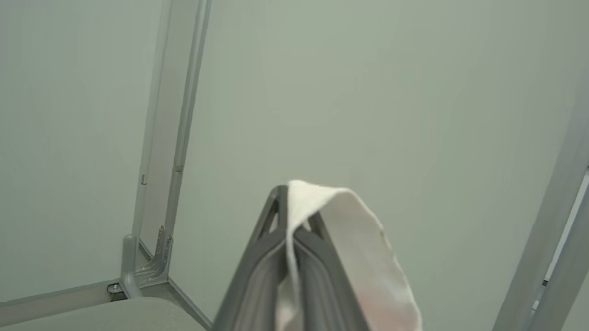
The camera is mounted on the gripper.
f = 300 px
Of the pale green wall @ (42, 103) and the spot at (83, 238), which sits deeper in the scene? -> The spot at (83, 238).
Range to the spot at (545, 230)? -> Approximately 42.2 centimeters.
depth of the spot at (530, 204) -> Approximately 43.5 centimeters.
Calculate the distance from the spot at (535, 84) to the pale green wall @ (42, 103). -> Approximately 103.3 centimeters.
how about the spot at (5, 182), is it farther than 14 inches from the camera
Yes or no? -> Yes.
